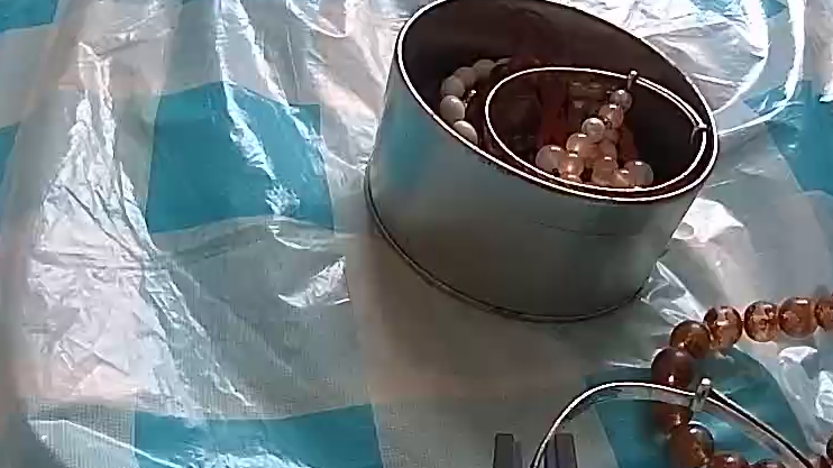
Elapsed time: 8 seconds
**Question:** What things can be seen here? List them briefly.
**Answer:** Metal tin, beaded jewelry, metal bands, checked plastic sheet

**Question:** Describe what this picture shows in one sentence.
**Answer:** A round metal tin holding beaded jewelry sits on a shiny blue and white checked cover, with a string of amber-brown beads and a thin metal band lying nearby.

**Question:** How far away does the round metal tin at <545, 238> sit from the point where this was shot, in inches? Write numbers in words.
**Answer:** seven inches

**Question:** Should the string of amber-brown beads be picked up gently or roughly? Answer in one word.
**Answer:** Gently

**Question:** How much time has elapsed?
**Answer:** 8 seconds have elapsed.

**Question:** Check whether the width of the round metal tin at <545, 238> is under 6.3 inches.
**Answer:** yes

